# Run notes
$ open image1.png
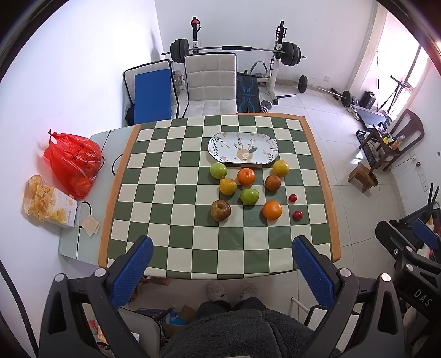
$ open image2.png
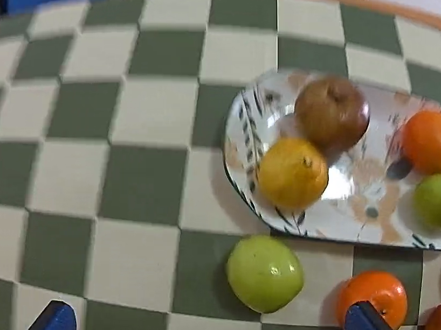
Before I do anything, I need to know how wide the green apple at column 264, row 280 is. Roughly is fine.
6 cm
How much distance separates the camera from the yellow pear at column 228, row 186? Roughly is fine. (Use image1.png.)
54 cm
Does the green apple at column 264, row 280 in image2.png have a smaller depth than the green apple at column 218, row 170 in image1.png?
Yep
